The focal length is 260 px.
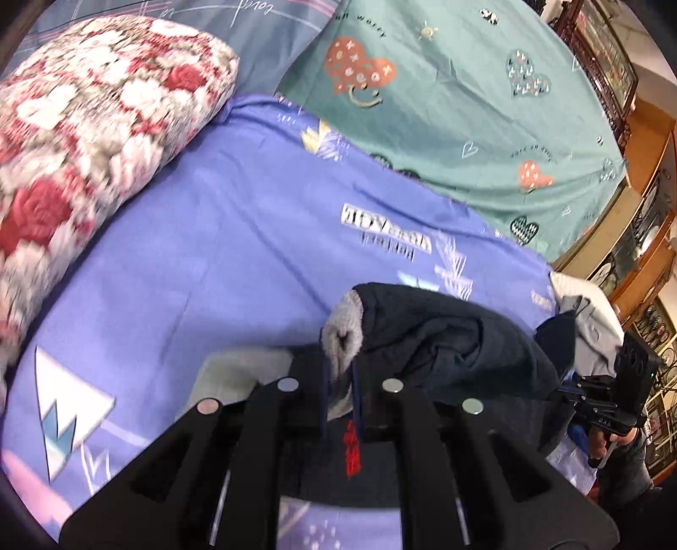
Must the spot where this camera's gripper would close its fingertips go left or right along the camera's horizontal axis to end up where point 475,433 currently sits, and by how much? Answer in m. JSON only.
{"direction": "right", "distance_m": 0.035}

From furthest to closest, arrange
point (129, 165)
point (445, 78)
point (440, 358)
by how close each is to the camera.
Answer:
point (445, 78) → point (129, 165) → point (440, 358)

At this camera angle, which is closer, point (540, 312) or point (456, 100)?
point (456, 100)

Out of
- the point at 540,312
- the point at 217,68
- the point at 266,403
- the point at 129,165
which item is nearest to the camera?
the point at 266,403

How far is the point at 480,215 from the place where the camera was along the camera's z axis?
0.680 metres

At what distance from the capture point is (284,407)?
0.068m

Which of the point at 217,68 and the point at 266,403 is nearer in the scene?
the point at 266,403

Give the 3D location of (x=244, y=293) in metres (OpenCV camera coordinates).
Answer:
(-0.095, 0.025, 0.252)

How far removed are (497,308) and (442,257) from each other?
0.569 feet

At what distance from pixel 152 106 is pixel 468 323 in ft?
1.264

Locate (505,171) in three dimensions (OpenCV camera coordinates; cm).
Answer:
(46.9, -27.2, 58.3)

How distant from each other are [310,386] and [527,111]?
0.784 meters

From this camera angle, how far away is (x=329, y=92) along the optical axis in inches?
19.22

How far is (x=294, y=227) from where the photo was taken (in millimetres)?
335

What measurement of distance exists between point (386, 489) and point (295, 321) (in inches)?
7.11

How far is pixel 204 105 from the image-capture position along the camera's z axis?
29.8 cm

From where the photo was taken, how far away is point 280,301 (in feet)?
0.870

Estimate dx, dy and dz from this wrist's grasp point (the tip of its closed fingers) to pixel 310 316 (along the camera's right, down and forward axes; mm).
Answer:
(-29, 15, 141)

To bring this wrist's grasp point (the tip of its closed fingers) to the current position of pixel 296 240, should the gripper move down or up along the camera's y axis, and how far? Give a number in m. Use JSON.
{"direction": "up", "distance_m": 0.070}

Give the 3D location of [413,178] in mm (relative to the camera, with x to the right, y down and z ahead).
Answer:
(186, -224, 599)

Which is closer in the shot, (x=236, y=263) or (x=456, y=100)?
(x=236, y=263)

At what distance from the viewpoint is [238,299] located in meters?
0.244

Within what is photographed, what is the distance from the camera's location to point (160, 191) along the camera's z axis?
0.905 ft

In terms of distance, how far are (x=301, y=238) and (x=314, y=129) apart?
0.301m

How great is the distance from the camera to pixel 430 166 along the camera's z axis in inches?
23.38

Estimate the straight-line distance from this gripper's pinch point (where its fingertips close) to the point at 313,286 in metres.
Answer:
0.168

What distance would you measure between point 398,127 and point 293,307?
1.615ft
